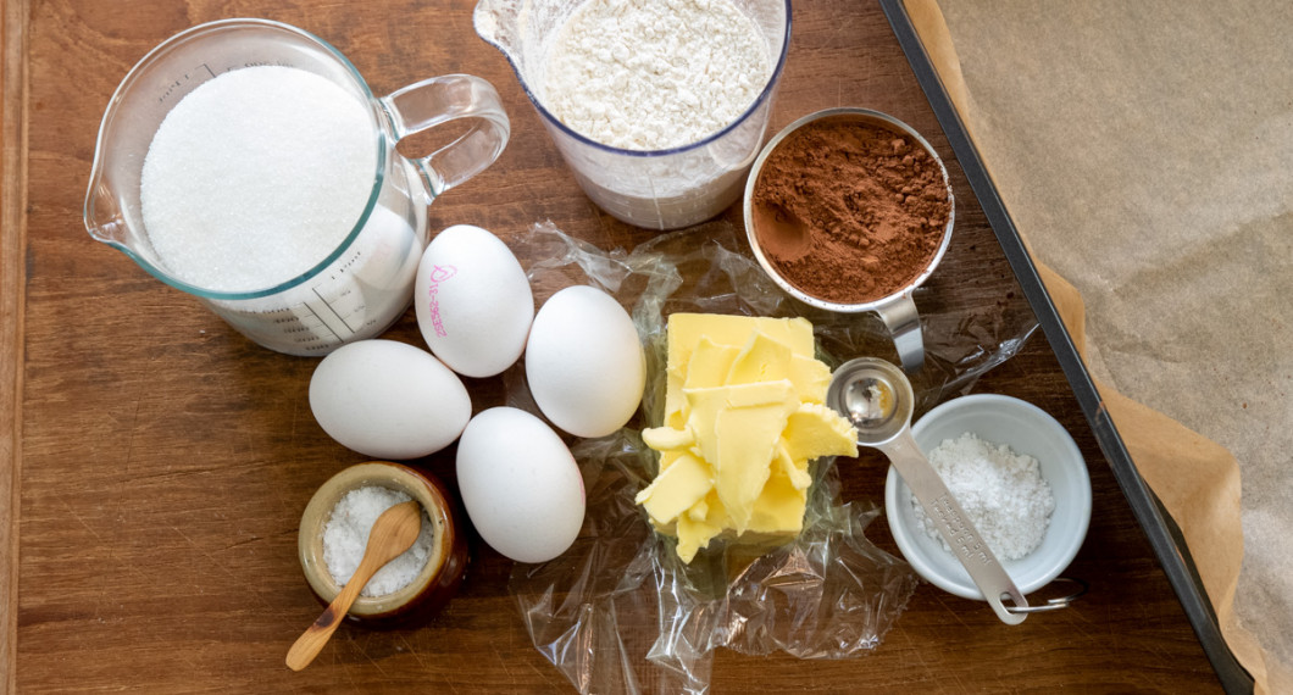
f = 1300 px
**Camera distance of the metal measuring spoon located at (x=893, y=437)?
A: 102 cm
B: 68 cm
C: 46 cm
D: 31 cm**
C

**From the camera, how far is the pat of butter?
A: 21 cm
B: 178 cm
C: 88 cm
D: 43 cm**
D

**How far from the metal measuring spoon located at (x=893, y=437) is the pat of butter located at (x=738, y=428)?
A: 1 cm
B: 6 cm
C: 2 cm
D: 3 cm**
B

